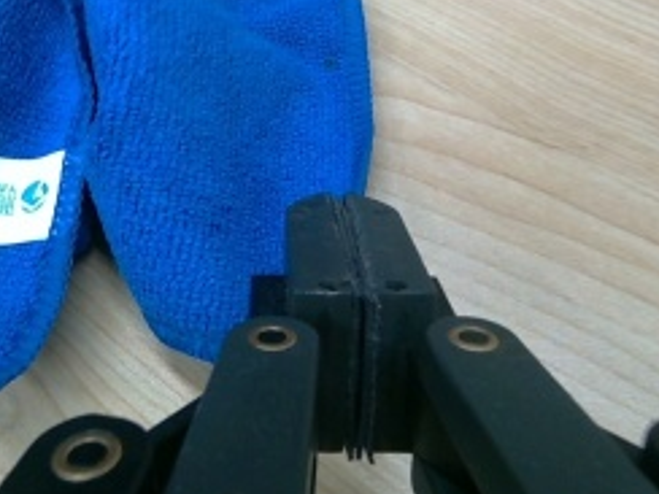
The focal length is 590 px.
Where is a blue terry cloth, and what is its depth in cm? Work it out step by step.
Location: (236, 125)
Edge pixels: (95, 120), (371, 120)
Apparent size = 371 - 95 = 276 px
True size: about 6.7 cm
Depth = focal length * true size / apparent size = 590 * 6.7 / 276 = 14.3 cm
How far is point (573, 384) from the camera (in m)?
0.121
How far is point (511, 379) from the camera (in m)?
0.061
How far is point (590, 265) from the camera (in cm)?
13.3
